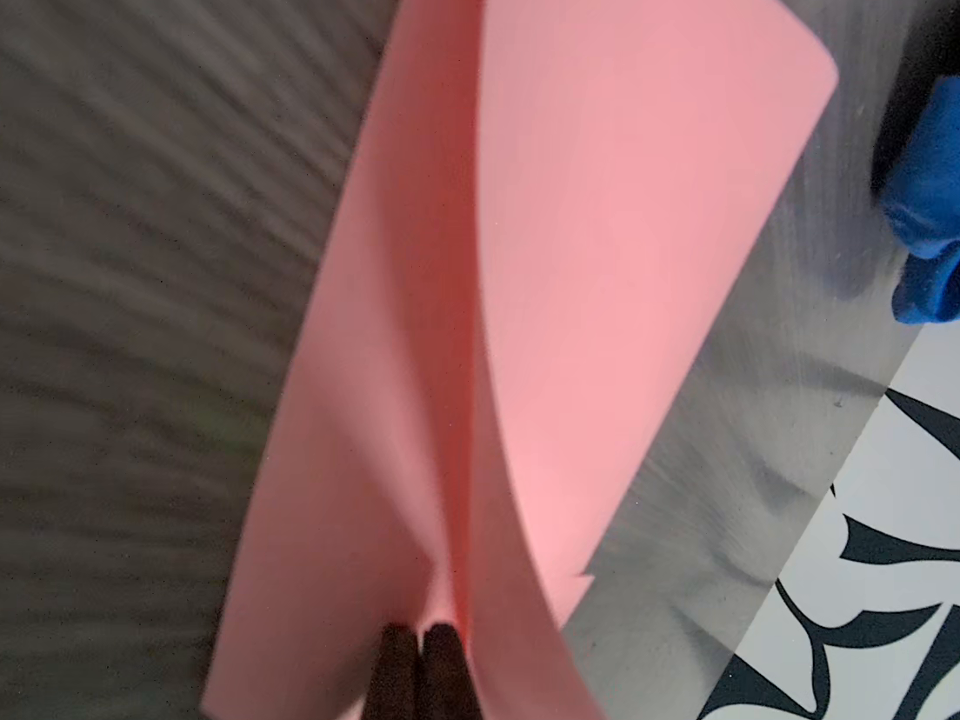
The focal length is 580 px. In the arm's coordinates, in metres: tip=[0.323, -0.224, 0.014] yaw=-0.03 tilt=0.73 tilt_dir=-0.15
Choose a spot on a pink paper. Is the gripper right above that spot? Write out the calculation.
Pink paper: pixel (597, 102)
Going straight down, the gripper lands at: (388, 647)
Gap right in the picture ≈ 0.034 m
Gap up in the picture ≈ 0.077 m
Picture right, in the arm's axes = (cos(yaw), sin(yaw)) = (cos(-0.03), sin(-0.03)) = (1.000, -0.030)
Picture up, in the arm's axes = (-sin(yaw), cos(yaw)) = (0.030, 1.000)
Move = gap right × picture right + gap up × picture up = 0.034 × (1.000, -0.030) + 0.077 × (0.030, 1.000) = (0.036, 0.076) m
Target = tip + move = (0.323, -0.224) + (0.036, 0.076) = (0.359, -0.148) m
Distance to move = √(0.036² + 0.076²) = 0.084 m
Lined up (within 0.02 m)? 0.084 ≥ 0.02, so no
